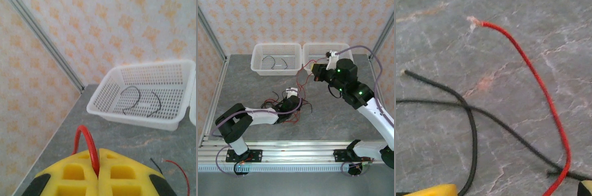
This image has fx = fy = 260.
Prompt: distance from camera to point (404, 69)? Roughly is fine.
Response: 220 mm

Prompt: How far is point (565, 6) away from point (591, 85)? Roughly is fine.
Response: 105 mm

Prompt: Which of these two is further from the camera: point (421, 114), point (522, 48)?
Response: point (522, 48)

